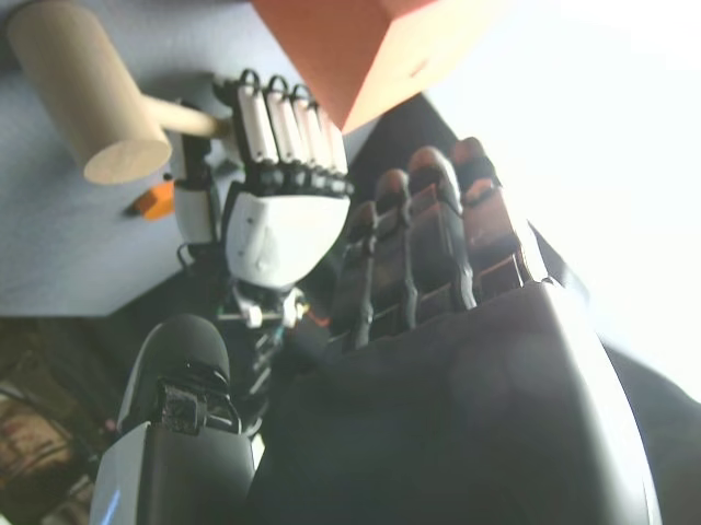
The camera is separated from the point at <162, 63> by 23.5 cm.
The point at <159, 16> is farther from the camera than the point at <67, 56> by 5.0 cm.
Going straight from the point at <18, 142> to the point at <142, 201> covers 16.4 cm.
Looking at the point at <18, 142> and the point at <142, 201>, the camera sits closer to the point at <18, 142>.
The estimated distance from the point at <67, 56> to the point at <162, 63> is 9.3 cm.
The point at <158, 35> is at a depth of 21.3 cm.
The camera is separated from the point at <121, 37> by 19.8 cm.
